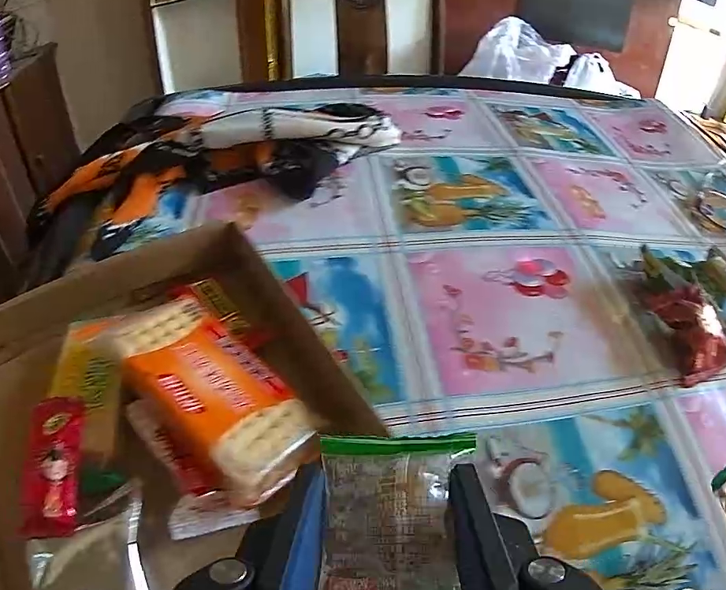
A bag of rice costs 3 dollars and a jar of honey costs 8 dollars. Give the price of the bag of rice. The bag of rice costs 3 dollars.
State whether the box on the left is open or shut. Open.
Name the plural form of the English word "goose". The plural of "goose" is "geese".
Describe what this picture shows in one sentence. A gripper holds a clear packet with a green top edge over a table with a colourful patterned cover, beside an open box of packaged snacks.
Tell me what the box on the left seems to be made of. It seems to be made of brown cardboard.
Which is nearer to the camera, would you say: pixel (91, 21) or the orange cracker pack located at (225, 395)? orange cracker pack located at (225, 395)
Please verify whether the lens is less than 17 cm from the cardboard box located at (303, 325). No.
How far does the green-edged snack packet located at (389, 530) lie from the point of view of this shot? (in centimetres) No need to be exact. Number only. 11
